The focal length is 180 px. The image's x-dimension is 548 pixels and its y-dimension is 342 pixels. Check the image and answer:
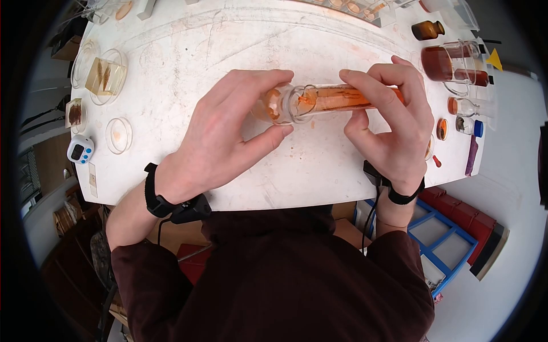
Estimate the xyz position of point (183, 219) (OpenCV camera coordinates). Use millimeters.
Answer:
(-149, 78, 218)

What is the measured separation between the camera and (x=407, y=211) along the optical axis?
261mm

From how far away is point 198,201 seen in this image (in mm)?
216

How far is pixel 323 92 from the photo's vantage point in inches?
5.71

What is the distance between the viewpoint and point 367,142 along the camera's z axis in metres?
0.160

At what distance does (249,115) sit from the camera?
231 mm

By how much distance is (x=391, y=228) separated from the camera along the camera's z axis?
0.319 meters

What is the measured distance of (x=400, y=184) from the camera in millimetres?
184

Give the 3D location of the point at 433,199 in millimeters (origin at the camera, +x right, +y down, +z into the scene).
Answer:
(1166, 265, 989)

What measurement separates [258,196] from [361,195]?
0.195m

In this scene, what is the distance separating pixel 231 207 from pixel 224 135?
158 millimetres

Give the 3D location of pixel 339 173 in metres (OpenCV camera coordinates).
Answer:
(0.093, 0.012, 0.290)

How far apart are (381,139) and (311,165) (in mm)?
131

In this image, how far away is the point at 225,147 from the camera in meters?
0.156

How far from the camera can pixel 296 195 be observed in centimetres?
28.5

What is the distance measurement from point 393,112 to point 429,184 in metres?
0.426
